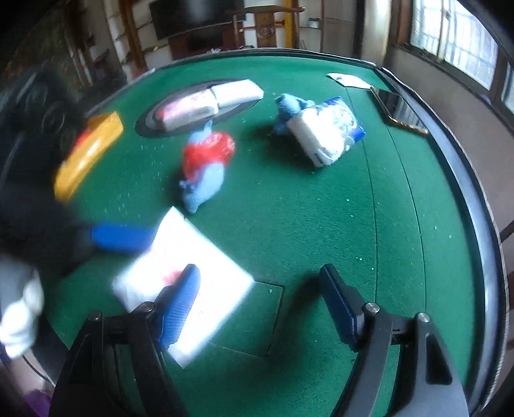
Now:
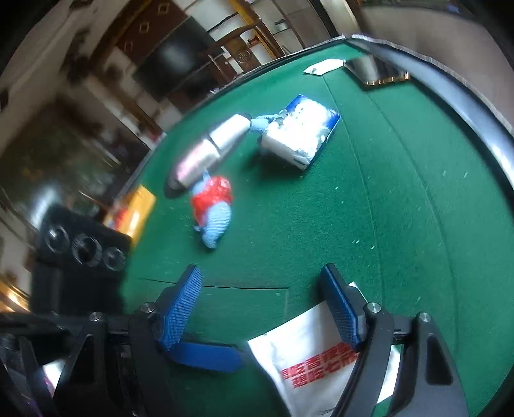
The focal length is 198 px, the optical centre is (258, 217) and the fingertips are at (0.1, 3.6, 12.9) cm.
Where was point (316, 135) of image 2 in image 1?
[344, 141]
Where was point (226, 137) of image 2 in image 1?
[230, 98]
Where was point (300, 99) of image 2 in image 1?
[339, 101]
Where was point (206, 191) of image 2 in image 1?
[208, 144]
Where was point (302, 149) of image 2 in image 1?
[328, 148]
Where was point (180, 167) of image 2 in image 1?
[169, 107]
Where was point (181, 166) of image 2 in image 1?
[171, 106]
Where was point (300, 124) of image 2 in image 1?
[334, 124]
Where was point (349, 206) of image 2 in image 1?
[357, 222]
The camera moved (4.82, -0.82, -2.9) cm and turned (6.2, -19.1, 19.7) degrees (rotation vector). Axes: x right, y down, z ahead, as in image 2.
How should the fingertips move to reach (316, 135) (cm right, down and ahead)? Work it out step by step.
In image 1: (344, 141)
Lens distortion: significant, but it mostly cancels in the depth
Corrected for the turn = (344, 141) rotated by (-6.2, 19.1, -19.7) degrees = (395, 112)
Parallax in x = 395 - 316 = 79 px
Pixels from centre = 395 - 258 = 137 px
Depth = (focal length * move right - pixels from centre * move ahead) / parallax = (198 * 4.82 - 137 * (-2.9)) / 79 = (954.36 - (-397.3)) / 79 = 1351.66 / 79 = 17.1 cm
Right of the camera ≈ 5.6 cm
Down from the camera ≈ -7.8 cm
From the fingertips = (right, down, depth) - fingertips = (5.6, -7.8, 17.1) - (0.1, 3.6, 12.9) = (5.5, -11.4, 4.2) cm
Would the fingertips close on that exact spot? no
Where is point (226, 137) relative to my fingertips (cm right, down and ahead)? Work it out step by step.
In image 1: (230, 98)
Lens distortion: too large to triangulate
Depth by eye ≈ 29.8 cm
Right of the camera ≈ -5.0 cm
Down from the camera ≈ -12.8 cm
From the fingertips = (right, down, depth) - fingertips = (-5.0, -12.8, 29.8) - (0.1, 3.6, 12.9) = (-5.1, -16.4, 16.9) cm
Would the fingertips close on that exact spot? no
